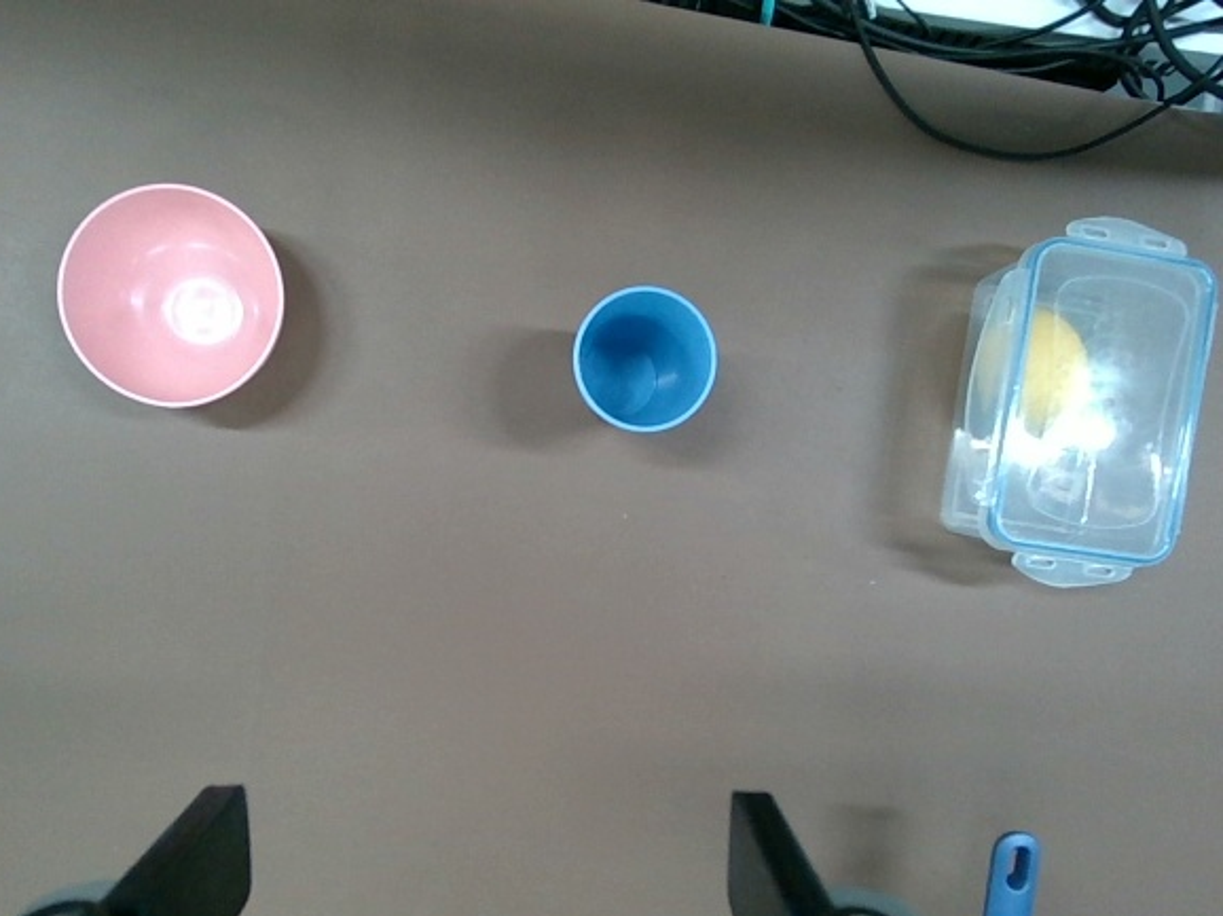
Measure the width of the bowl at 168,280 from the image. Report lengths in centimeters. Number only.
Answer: 13.4
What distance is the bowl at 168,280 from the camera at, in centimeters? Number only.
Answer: 54.0
